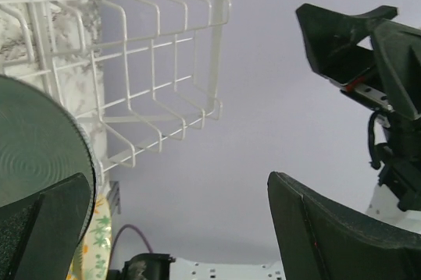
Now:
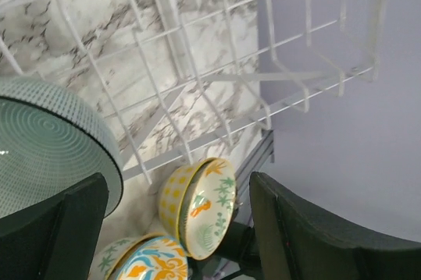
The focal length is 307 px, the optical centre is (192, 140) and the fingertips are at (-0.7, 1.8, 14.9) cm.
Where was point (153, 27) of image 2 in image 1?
[33, 66]
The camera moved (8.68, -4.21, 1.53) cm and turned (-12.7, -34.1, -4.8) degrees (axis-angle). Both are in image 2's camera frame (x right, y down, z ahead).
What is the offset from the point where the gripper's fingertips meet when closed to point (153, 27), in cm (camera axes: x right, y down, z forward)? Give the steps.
Match in image 1: (33, 66)
Lens distortion: small
With the camera's turn undone = (33, 66) rotated by (12.7, 34.1, 4.8) degrees = (234, -6)
Shift in x = 234 - 153 = 81 px
Pixels from centre = 234 - 192 = 42 px
Depth = (focal length * move right - pixels from centre * move ahead) / shift = (307 * 8.68 - 42 * 1.53) / 81 = (2664.76 - 64.26) / 81 = 2600.5 / 81 = 32.1 cm
Right of the camera = (x - centre x) * depth / focal length = (153 - 192) * 32.1 / 307 = -4.1 cm
Down from the camera = (y - centre y) * depth / focal length = (27 - 140) * 32.1 / 307 = -11.8 cm
Offset = (right, down, depth) - fingertips = (-4.1, -11.8, 32.1) - (-0.7, 1.8, 14.9) = (-3.4, -13.6, 17.2) cm
If I closed now, would that point be between the fingertips? no
